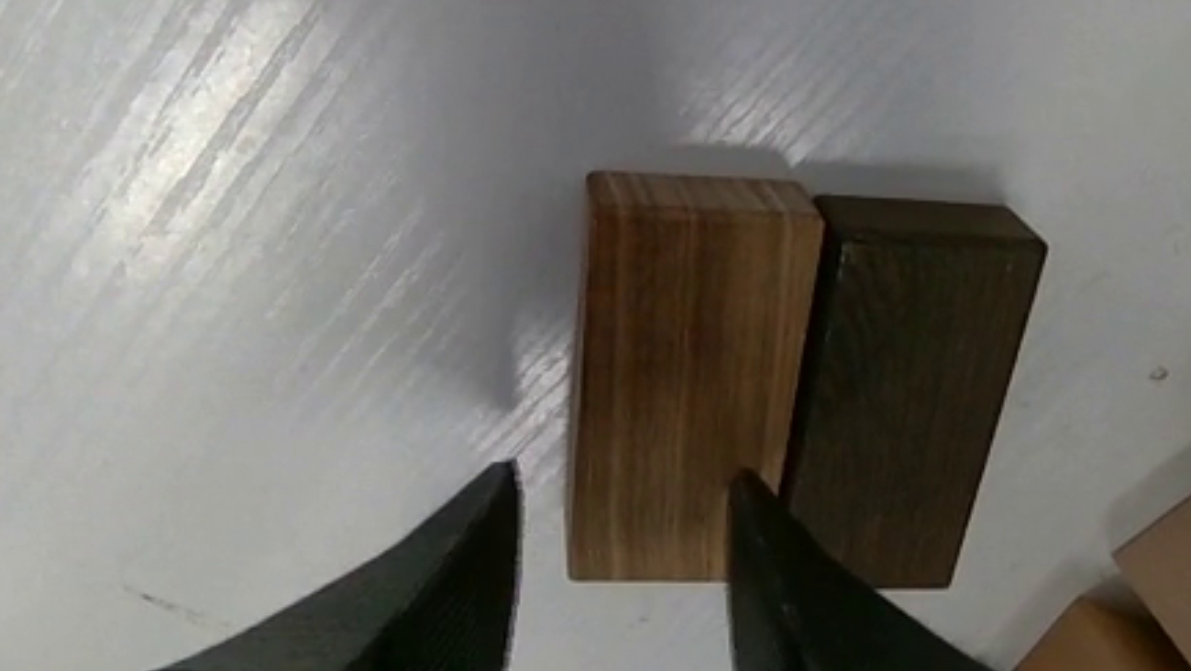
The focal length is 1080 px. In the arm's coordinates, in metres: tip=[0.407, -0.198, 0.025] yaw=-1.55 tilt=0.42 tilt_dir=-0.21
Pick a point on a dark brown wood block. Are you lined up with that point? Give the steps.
Dark brown wood block: at (925, 281)
Where the gripper would land: (618, 483)
Gap right in the picture ≈ 0.042 m
Gap up in the picture ≈ 0.028 m
Picture right, in the arm's axes = (cos(yaw), sin(yaw)) = (cos(-1.55), sin(-1.55)) = (0.021, -1.000)
Picture up, in the arm's axes = (-sin(yaw), cos(yaw)) = (1.000, 0.021)
Move = gap right * picture right + gap up * picture up = 0.042 * (0.021, -1.000) + 0.028 * (1.000, 0.021) = (0.029, -0.041) m
Goal = tip + move = (0.407, -0.198) + (0.029, -0.041) = (0.436, -0.239) m
Distance to move = sqrt(0.029^2 + (-0.041)^2) = 0.050 m
Lined up (within 0.02 m)? 0.050 >= 0.02, so no
